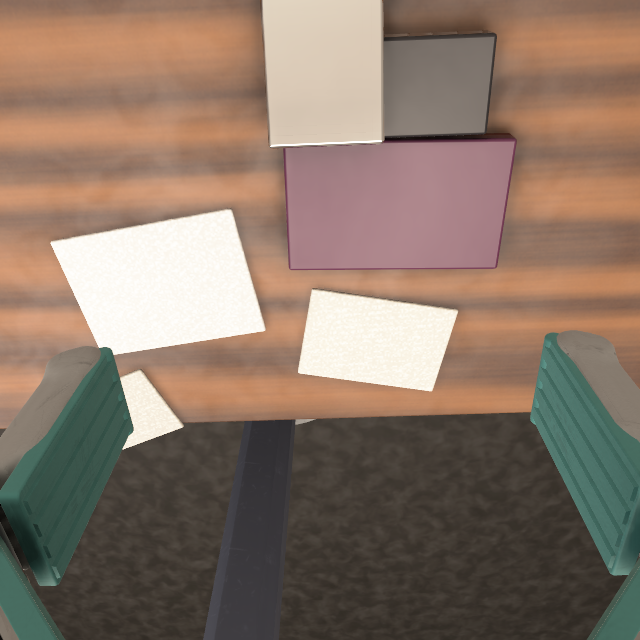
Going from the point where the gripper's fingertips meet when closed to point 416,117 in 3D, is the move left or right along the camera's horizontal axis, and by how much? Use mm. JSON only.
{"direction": "right", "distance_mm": 50}

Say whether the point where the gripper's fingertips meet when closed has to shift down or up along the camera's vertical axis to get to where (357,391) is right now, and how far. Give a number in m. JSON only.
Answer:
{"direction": "down", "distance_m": 0.039}

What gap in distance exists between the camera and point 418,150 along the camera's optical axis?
0.32 m

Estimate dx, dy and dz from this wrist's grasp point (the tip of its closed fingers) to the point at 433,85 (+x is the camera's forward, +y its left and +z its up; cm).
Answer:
(16.5, -5.7, 13.7)

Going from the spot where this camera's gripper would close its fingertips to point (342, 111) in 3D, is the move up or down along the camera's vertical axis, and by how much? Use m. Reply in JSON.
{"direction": "up", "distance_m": 0.120}

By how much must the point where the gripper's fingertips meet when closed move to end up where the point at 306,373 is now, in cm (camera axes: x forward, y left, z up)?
(28.0, 1.2, -2.4)

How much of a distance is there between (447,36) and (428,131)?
0.05m

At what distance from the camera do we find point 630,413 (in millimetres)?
102

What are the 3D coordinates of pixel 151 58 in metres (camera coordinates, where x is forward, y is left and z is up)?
(0.313, 0.091, 0.142)

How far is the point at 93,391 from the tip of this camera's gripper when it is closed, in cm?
5.1

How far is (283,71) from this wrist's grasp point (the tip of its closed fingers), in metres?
0.21

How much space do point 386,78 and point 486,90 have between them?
0.05m

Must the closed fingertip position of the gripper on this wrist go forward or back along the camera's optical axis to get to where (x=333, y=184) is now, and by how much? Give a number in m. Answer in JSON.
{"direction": "forward", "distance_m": 0.196}

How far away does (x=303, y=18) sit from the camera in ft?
0.92

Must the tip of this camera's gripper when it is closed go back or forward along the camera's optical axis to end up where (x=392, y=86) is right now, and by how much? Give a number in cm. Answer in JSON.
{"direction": "forward", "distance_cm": 16.6}

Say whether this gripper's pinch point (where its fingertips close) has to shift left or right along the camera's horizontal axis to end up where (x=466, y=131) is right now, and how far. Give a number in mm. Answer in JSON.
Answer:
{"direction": "right", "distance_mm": 78}

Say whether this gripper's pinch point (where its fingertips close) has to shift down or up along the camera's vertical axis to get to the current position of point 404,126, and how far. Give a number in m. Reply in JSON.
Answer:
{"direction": "up", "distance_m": 0.119}

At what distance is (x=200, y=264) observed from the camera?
1.221 ft

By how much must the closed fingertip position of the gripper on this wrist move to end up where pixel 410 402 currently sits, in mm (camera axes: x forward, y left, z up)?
(296, -66, -47)

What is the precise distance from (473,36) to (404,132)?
5.6 cm
